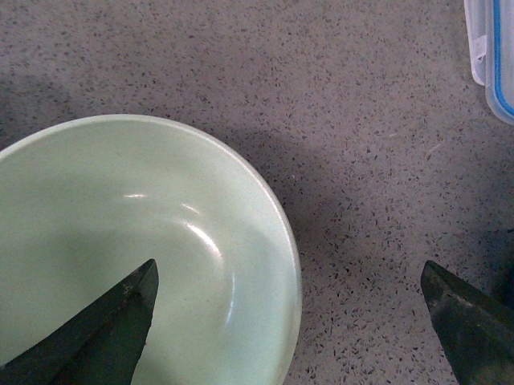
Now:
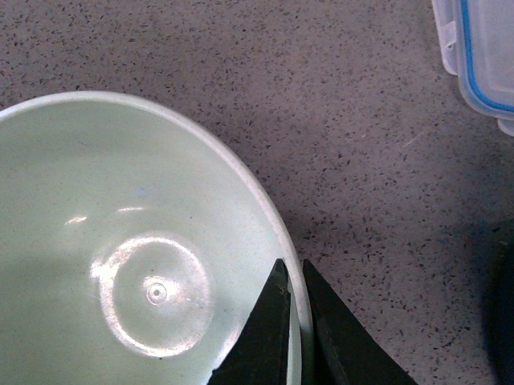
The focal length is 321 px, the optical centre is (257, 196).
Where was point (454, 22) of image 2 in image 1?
[485, 36]
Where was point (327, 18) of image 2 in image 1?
[365, 26]
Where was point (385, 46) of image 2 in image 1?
[418, 55]
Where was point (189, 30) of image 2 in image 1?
[242, 30]
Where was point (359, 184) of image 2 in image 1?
[384, 177]
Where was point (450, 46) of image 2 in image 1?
[479, 59]
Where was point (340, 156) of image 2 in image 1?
[368, 151]
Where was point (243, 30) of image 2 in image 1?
[289, 33]
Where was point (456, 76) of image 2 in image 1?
[484, 87]
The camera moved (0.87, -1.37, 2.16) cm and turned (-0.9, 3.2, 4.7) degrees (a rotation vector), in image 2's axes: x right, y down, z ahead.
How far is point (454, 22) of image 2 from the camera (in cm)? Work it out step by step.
Match in image 1: (485, 36)
Lens distortion: small
Corrected for the turn = (485, 36) rotated by (0.9, -3.2, -4.7) degrees = (447, 19)
Disparity in x = 447 - 454 = -7 px, too small to triangulate
Estimated depth: about 20.7 cm
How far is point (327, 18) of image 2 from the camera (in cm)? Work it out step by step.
Match in image 1: (365, 26)
Lens distortion: small
Corrected for the turn = (365, 26) rotated by (0.9, -3.2, -4.7) degrees = (332, 15)
Disparity in x = 332 - 327 = 5 px, too small to triangulate
Estimated depth: about 20.8 cm
